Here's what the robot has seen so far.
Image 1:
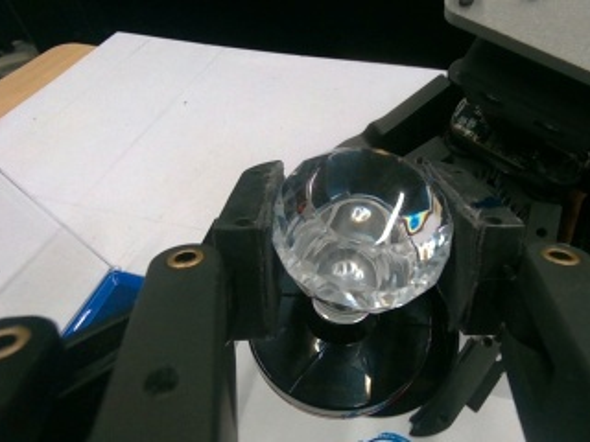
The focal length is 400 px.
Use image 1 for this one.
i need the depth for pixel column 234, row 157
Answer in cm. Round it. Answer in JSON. {"answer_cm": 36}
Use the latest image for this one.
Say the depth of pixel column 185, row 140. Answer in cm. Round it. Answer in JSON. {"answer_cm": 38}
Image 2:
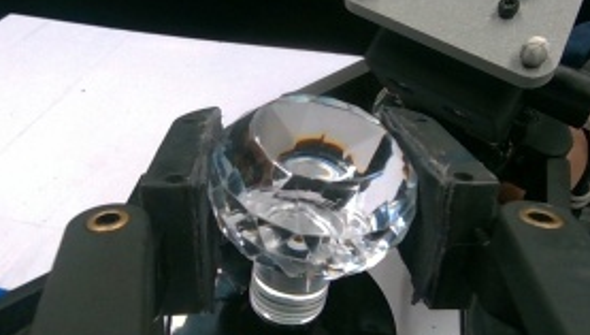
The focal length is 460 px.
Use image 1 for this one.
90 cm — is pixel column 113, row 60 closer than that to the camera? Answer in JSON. {"answer": true}
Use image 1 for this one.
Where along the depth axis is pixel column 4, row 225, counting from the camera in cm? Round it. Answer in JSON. {"answer_cm": 23}
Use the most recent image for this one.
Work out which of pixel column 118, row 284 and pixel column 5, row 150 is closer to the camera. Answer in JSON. {"answer": "pixel column 118, row 284"}
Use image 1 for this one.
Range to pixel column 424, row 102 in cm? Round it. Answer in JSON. {"answer_cm": 15}
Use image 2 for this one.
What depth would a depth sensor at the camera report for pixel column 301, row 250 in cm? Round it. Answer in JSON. {"answer_cm": 7}
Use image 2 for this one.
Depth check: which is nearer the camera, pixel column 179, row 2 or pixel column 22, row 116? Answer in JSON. {"answer": "pixel column 22, row 116"}
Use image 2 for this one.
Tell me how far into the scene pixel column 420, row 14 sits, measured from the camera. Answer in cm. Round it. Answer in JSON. {"answer_cm": 12}
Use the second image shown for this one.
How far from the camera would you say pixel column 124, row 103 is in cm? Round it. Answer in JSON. {"answer_cm": 39}
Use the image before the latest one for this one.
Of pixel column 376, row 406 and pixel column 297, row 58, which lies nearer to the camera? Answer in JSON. {"answer": "pixel column 376, row 406"}
